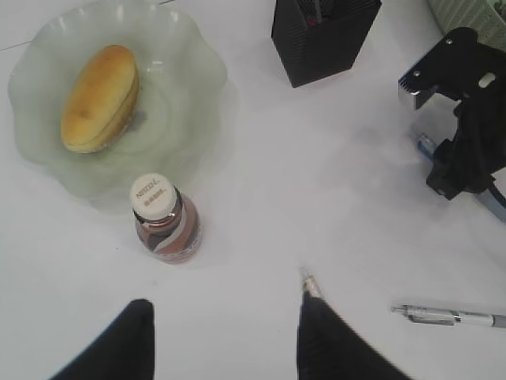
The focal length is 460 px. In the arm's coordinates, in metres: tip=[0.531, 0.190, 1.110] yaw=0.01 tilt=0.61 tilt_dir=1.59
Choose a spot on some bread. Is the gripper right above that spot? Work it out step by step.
Bread: at (102, 98)
Where the gripper would land: (224, 327)
Gap right in the picture ≈ -0.121 m
Gap up in the picture ≈ 0.213 m
Picture right, in the arm's axes = (cos(yaw), sin(yaw)) = (cos(0.01), sin(0.01)) = (1.000, 0.010)
Picture up, in the arm's axes = (-sin(yaw), cos(yaw)) = (-0.010, 1.000)
Move = gap right × picture right + gap up × picture up = -0.121 × (1.000, 0.010) + 0.213 × (-0.010, 1.000) = (-0.123, 0.212) m
New position = tip + move = (0.531, 0.190) + (-0.123, 0.212) = (0.408, 0.402) m
Distance to move = √((-0.123)² + 0.212²) = 0.245 m
Lined up (within 0.02 m)? 0.245 ≥ 0.02, so no
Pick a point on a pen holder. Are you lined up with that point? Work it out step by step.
Pen holder: at (319, 44)
Where the gripper would land: (224, 327)
Gap right in the picture ≈ 0.089 m
Gap up in the picture ≈ 0.267 m
Picture right, in the arm's axes = (cos(yaw), sin(yaw)) = (cos(0.01), sin(0.01)) = (1.000, 0.010)
Picture up, in the arm's axes = (-sin(yaw), cos(yaw)) = (-0.010, 1.000)
Move = gap right × picture right + gap up × picture up = 0.089 × (1.000, 0.010) + 0.267 × (-0.010, 1.000) = (0.086, 0.268) m
New position = tip + move = (0.531, 0.190) + (0.086, 0.268) = (0.617, 0.458) m
Distance to move = √(0.086² + 0.268²) = 0.281 m
Lined up (within 0.02 m)? 0.281 ≥ 0.02, so no
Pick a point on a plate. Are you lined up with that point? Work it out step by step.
Plate: at (173, 126)
Where the gripper would land: (224, 327)
Gap right in the picture ≈ -0.058 m
Gap up in the picture ≈ 0.214 m
Picture right, in the arm's axes = (cos(yaw), sin(yaw)) = (cos(0.01), sin(0.01)) = (1.000, 0.010)
Picture up, in the arm's axes = (-sin(yaw), cos(yaw)) = (-0.010, 1.000)
Move = gap right × picture right + gap up × picture up = -0.058 × (1.000, 0.010) + 0.214 × (-0.010, 1.000) = (-0.060, 0.213) m
New position = tip + move = (0.531, 0.190) + (-0.060, 0.213) = (0.471, 0.403) m
Distance to move = √((-0.060)² + 0.213²) = 0.221 m
Lined up (within 0.02 m)? 0.221 ≥ 0.02, so no
